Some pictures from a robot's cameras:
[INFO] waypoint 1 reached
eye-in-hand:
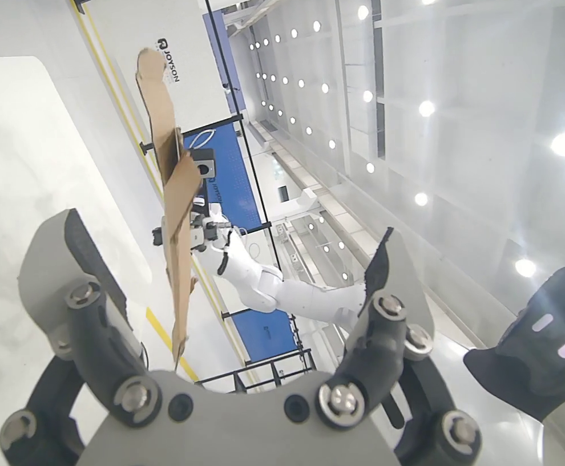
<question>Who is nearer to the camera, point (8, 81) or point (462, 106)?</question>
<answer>point (8, 81)</answer>
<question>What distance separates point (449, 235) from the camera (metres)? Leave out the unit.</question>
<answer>4.72</answer>
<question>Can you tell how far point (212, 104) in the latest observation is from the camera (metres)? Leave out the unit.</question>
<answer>2.74</answer>
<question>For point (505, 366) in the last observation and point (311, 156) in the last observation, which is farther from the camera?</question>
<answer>point (311, 156) in the last observation</answer>
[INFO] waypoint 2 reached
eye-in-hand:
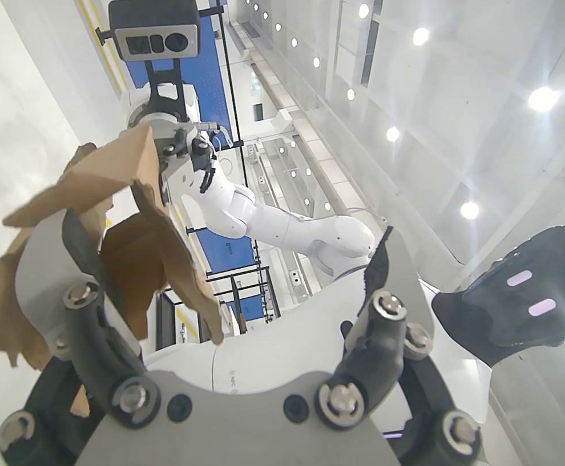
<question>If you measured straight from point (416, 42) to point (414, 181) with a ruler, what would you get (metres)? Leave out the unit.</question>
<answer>2.07</answer>
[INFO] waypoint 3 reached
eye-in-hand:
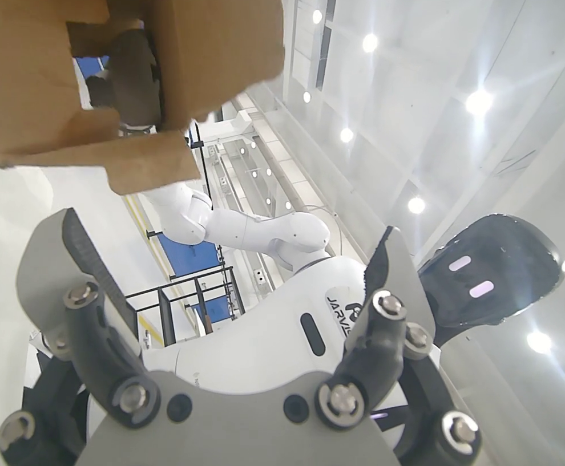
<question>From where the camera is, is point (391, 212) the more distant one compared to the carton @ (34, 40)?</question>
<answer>Yes</answer>
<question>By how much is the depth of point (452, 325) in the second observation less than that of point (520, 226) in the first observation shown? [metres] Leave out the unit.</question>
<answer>3.22</answer>
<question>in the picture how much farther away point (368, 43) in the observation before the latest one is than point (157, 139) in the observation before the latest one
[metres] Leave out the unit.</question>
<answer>4.44</answer>
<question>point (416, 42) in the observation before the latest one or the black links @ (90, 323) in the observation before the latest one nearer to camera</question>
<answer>black links @ (90, 323) in the observation before the latest one</answer>
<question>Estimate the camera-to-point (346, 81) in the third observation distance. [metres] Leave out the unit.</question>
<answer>4.61</answer>
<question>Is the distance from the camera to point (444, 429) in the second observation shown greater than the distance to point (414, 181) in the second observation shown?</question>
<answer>No</answer>
